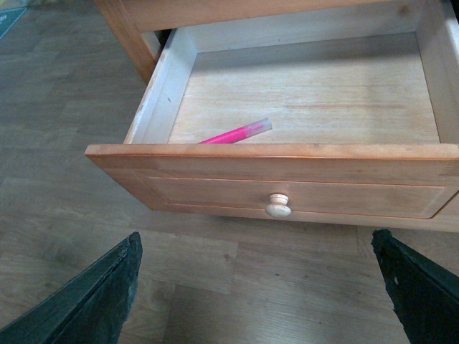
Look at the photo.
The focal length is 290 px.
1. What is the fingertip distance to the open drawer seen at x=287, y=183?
16.4 cm
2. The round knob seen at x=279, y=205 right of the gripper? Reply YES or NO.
YES
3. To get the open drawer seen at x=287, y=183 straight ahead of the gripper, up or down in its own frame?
down
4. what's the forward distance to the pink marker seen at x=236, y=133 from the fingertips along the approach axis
27.1 cm
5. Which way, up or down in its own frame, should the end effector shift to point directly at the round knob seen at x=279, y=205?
down
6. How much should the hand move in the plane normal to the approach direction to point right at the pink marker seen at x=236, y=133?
left by 0.1 cm; down by 6.8 cm
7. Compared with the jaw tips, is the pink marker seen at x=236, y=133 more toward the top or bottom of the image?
top
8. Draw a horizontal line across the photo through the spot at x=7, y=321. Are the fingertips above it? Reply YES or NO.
YES
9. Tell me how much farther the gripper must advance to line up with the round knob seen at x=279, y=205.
14.7 cm
